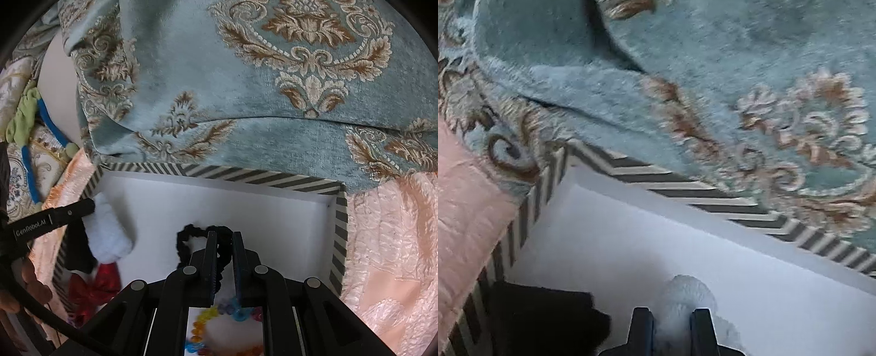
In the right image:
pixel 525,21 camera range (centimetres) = 20.6
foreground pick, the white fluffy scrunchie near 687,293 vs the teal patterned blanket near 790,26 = white fluffy scrunchie
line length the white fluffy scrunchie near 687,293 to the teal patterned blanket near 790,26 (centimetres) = 17.9
